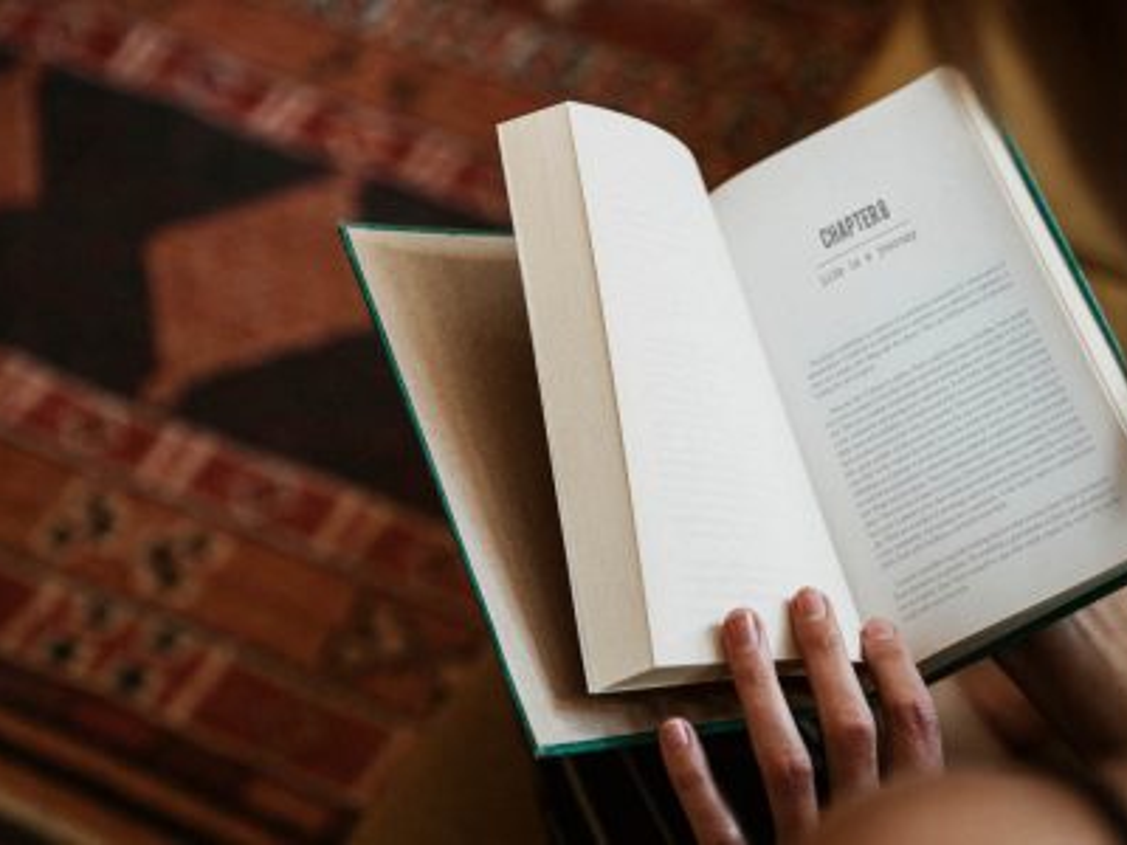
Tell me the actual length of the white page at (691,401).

0.200 m.

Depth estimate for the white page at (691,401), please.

0.678 m.

